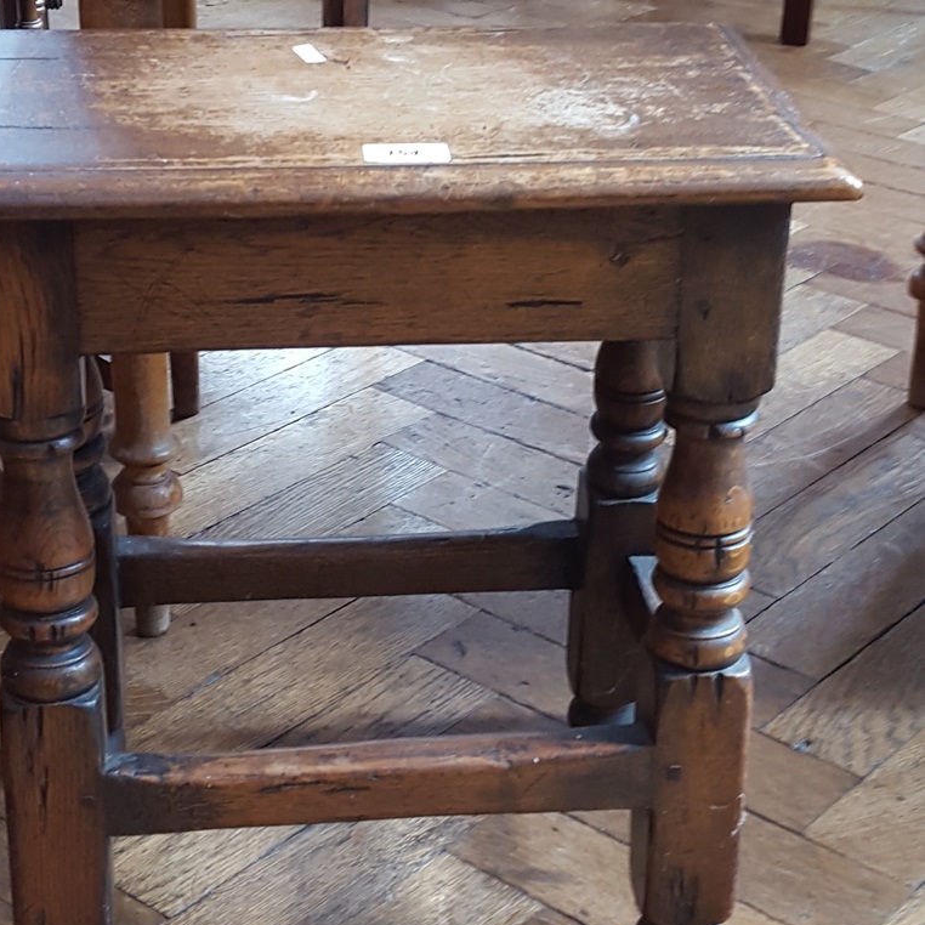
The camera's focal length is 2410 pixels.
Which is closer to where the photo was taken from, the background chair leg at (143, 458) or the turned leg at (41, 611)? the turned leg
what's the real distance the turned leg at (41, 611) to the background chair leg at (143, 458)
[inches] 15.6in
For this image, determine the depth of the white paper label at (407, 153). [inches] 43.1in
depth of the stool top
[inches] 44.6in
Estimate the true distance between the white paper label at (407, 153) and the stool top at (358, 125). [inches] 1.9in
